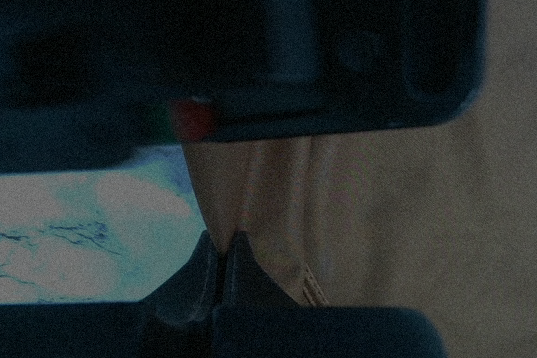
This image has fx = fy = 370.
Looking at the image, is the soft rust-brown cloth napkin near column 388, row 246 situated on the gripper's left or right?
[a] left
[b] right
b
